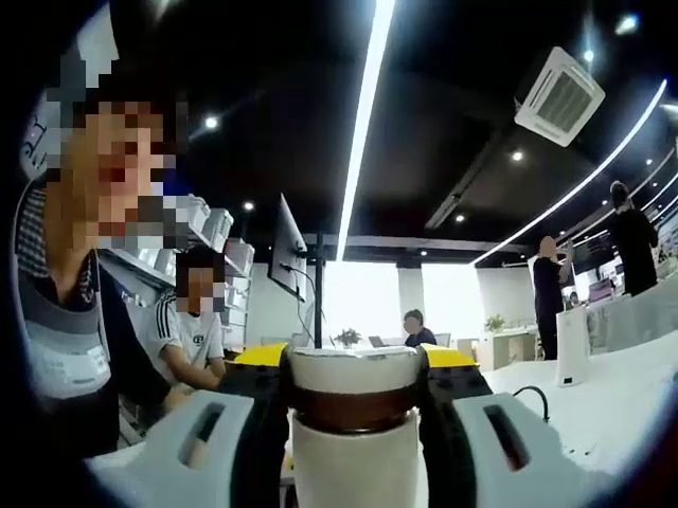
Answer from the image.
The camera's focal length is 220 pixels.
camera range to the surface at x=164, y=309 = 61 cm
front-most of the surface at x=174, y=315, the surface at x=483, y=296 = The surface at x=174, y=315
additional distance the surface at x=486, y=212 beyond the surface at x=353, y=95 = 160 cm
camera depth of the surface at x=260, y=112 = 186 cm
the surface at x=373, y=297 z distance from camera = 446 cm
